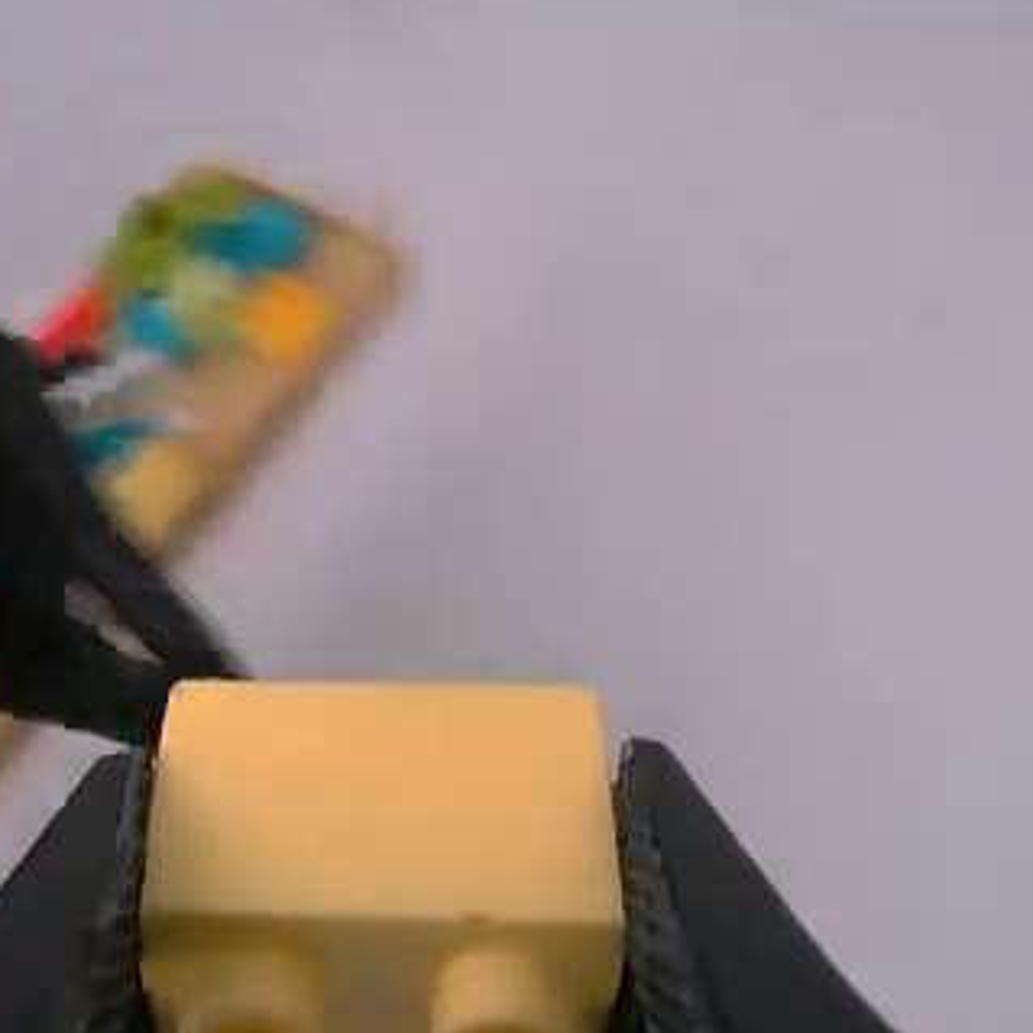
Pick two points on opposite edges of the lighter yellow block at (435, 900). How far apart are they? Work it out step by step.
True size ≈ 3.0 cm
Edges: (144, 900), (616, 900)
Size in pixels = 616 - 144 = 472 px
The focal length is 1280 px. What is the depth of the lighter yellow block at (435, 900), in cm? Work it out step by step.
Distance from the camera = focal length * true size / size in pixels = 1280 * 3.0 / 472 = 8.1 cm
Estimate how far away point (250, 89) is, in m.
0.86
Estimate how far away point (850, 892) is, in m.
0.27
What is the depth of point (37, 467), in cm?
19.3
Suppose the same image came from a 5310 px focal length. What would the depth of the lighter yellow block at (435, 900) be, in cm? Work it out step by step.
Distance from the camera = focal length * true size / size in pixels = 5310 * 3.0 / 472 = 33.8 cm
